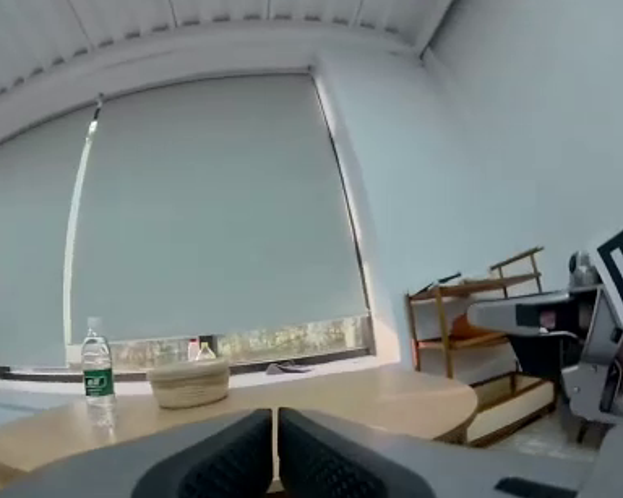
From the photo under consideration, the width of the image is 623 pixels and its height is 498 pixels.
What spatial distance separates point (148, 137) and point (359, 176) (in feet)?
5.215

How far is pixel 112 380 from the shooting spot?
0.389 meters

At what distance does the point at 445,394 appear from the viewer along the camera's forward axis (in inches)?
16.00

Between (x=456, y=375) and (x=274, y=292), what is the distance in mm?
1113

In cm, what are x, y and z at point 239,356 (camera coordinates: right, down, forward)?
(-43.9, 65.8, 137.9)

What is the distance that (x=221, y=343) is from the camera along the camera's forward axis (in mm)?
1359

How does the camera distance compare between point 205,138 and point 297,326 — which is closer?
point 297,326

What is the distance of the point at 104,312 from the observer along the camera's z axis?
3.857 feet

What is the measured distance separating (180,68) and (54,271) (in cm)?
196.5

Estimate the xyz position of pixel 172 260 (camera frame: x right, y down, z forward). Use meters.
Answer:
(-0.839, 0.052, 1.358)

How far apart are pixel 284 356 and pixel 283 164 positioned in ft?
4.214

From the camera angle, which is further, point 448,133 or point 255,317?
point 448,133

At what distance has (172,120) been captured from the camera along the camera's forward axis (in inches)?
66.89

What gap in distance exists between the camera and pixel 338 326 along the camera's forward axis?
5.018 feet

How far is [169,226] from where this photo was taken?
4.666 feet

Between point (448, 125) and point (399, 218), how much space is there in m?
1.158

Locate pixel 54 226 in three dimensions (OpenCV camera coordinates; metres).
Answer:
(-1.875, -0.249, 1.274)

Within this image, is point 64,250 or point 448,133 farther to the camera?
point 448,133

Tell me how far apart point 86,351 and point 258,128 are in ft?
5.921

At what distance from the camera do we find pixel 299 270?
1.479 metres

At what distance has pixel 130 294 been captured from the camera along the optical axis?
48.92 inches
